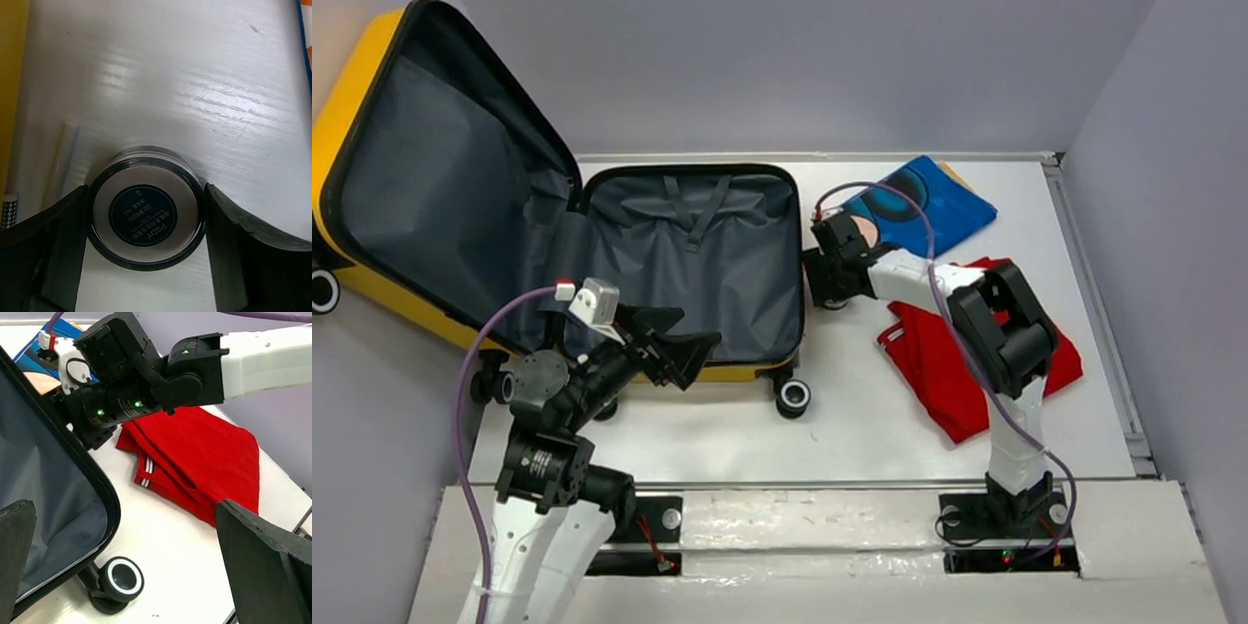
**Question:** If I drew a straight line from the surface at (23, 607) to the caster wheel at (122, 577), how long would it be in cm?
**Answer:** About 15.2 cm

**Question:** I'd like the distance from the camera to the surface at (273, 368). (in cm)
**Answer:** About 33.3 cm

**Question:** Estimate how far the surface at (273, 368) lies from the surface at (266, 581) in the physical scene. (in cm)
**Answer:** About 28.8 cm

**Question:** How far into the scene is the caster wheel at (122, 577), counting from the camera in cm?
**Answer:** About 39.2 cm

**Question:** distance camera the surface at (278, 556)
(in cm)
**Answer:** About 8.3 cm

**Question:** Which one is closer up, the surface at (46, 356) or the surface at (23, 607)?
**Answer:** The surface at (23, 607)

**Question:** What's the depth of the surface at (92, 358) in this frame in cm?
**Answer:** About 35.1 cm

